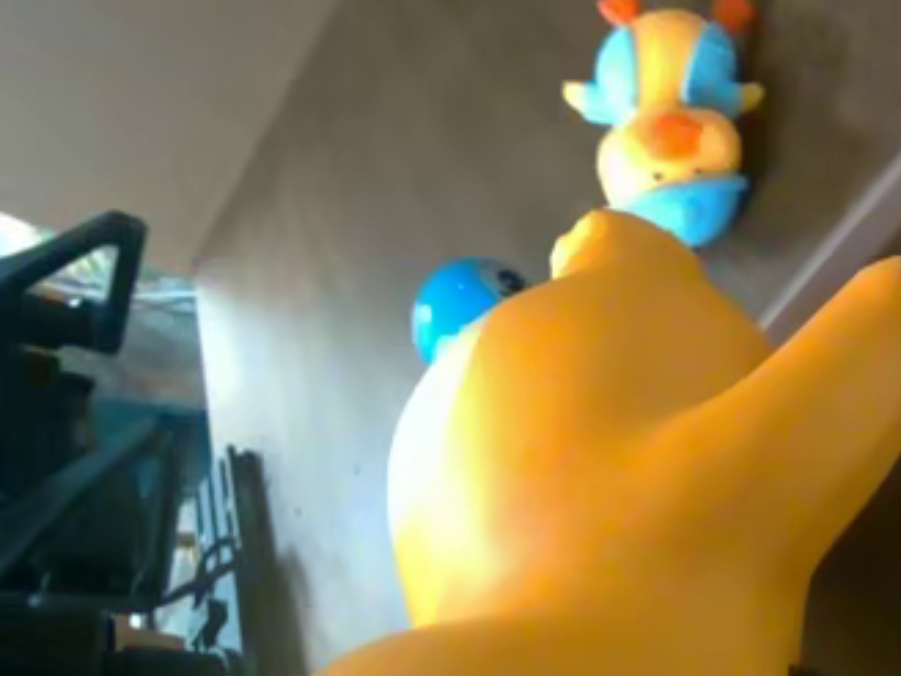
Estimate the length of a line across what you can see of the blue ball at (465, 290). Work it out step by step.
True size ≈ 4.9 cm
Edges: (413, 331), (500, 264)
Size in pixels = √((500 - 413)² + (331 - 264)²) = 110 px
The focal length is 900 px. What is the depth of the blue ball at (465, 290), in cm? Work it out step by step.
Distance = focal length × true size / size in pixels = 900 × 4.9 / 110 = 40.1 cm
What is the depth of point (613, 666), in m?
0.079
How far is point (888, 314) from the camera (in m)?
0.100
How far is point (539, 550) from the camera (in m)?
0.096
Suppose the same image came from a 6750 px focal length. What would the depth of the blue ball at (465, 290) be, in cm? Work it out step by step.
Distance = focal length × true size / size in pixels = 6750 × 4.9 / 110 = 300.7 cm
